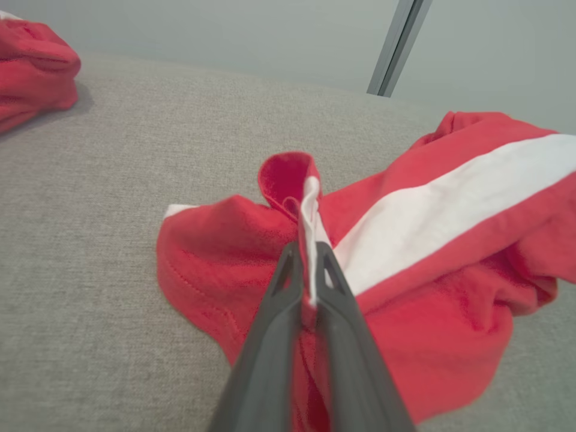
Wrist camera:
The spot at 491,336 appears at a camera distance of 11 cm.
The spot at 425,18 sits 59 cm from the camera.
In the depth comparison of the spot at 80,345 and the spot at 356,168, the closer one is the spot at 80,345.
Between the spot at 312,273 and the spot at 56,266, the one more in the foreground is the spot at 312,273.
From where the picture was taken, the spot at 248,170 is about 21 cm away.
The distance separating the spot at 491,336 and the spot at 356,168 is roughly 16 cm.
